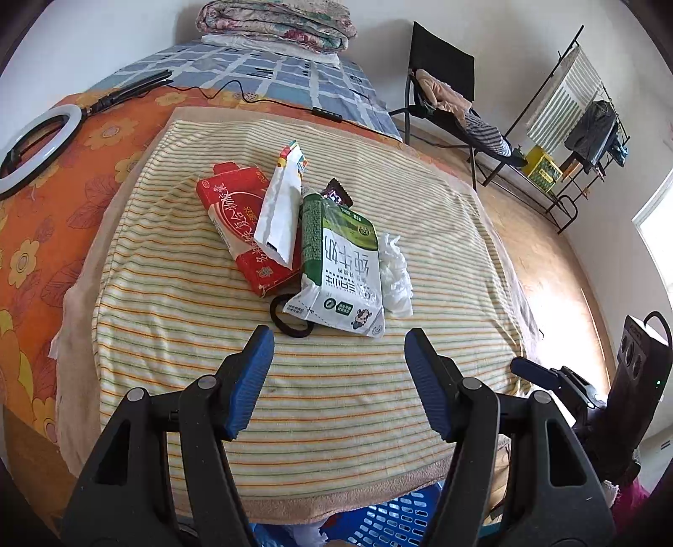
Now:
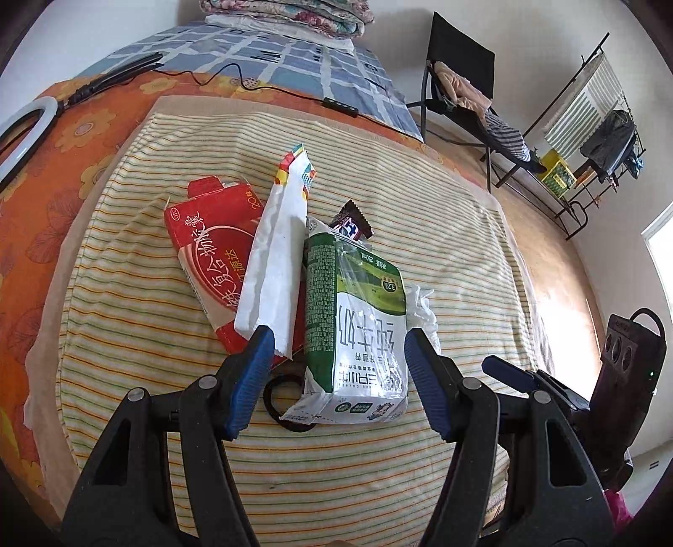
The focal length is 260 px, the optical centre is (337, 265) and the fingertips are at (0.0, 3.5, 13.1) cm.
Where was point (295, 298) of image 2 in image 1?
[294, 233]
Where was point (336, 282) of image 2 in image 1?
[322, 221]
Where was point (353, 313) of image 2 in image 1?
[336, 243]
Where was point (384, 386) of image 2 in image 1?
[362, 295]
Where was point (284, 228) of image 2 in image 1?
[285, 192]
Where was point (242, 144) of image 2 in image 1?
[250, 142]
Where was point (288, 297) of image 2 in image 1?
[289, 230]
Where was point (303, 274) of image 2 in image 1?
[299, 222]
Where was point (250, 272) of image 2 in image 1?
[263, 213]
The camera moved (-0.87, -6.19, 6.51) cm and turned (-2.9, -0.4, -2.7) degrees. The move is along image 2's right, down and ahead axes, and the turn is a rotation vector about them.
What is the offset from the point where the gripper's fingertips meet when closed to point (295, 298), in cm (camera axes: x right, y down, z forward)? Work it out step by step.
Match in image 1: (294, 233)
Lens distortion: small
Corrected for the turn = (294, 233) rotated by (2.9, 0.4, 2.7) degrees = (297, 218)
Parallax in y = 218 - 298 = -80 px
Pixels from centre = 218 - 265 = -47 px
Depth = (focal length · move down - pixels from centre · move ahead) / parallax = (260 · (-6.19) - (-47) · 6.51) / (-80) = (-1609.4 - (-305.97)) / (-80) = -1303.43 / (-80) = 16.3 cm
Right of the camera = (x - centre x) · depth / focal length = (295 - 337) · 16.3 / 260 = -2.6 cm
Down from the camera = (y - centre y) · depth / focal length = (298 - 265) · 16.3 / 260 = 2.1 cm
From the fingertips = (right, down, depth) - fingertips = (-2.6, 2.1, 16.3) - (0.0, 3.5, 13.1) = (-2.6, -1.4, 3.2) cm
Between the fingers? no
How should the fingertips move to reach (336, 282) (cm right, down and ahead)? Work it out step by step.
Match in image 1: (322, 221)
Lens distortion: small
Corrected for the turn = (322, 221) rotated by (2.9, 0.4, 2.7) degrees = (326, 207)
Parallax in y = 207 - 282 = -75 px
Pixels from centre = 207 - 265 = -58 px
Depth = (focal length · move down - pixels from centre · move ahead) / parallax = (260 · (-6.19) - (-58) · 6.51) / (-75) = (-1609.4 - (-377.58)) / (-75) = -1231.82 / (-75) = 16.4 cm
Right of the camera = (x - centre x) · depth / focal length = (336 - 337) · 16.4 / 260 = -0.1 cm
Down from the camera = (y - centre y) · depth / focal length = (282 - 265) · 16.4 / 260 = 1.1 cm
From the fingertips = (right, down, depth) - fingertips = (-0.1, 1.1, 16.4) - (0.0, 3.5, 13.1) = (-0.1, -2.4, 3.3) cm
Between the fingers? no
